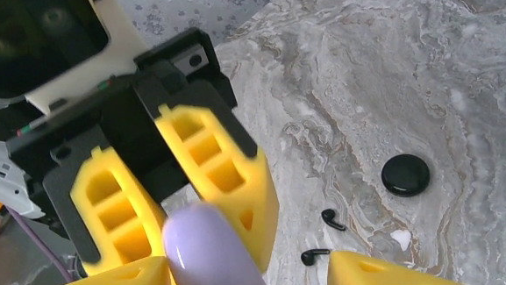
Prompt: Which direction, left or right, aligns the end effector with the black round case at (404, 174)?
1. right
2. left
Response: 1.

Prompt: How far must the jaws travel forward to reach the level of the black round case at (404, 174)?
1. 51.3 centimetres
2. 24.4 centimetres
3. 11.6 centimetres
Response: 2.

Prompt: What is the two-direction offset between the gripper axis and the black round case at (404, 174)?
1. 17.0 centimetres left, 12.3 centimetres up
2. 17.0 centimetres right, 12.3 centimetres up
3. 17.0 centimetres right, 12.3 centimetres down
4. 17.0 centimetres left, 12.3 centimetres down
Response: 3.

